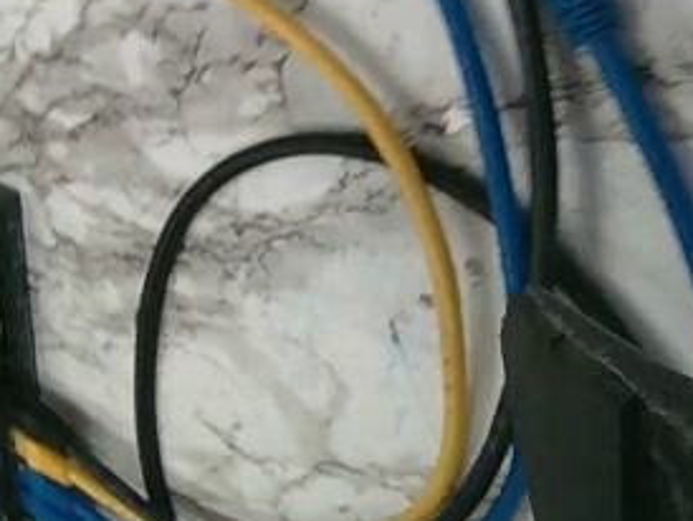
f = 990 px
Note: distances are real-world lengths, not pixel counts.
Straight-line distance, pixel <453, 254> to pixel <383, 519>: 10 centimetres.
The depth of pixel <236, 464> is 33 centimetres.
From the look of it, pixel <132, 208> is 32 centimetres from the camera.
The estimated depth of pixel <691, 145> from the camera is 20 centimetres.
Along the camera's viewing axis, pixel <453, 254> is 25 centimetres out.
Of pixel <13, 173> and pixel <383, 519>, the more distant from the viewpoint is pixel <13, 173>.
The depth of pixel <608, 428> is 10 centimetres.
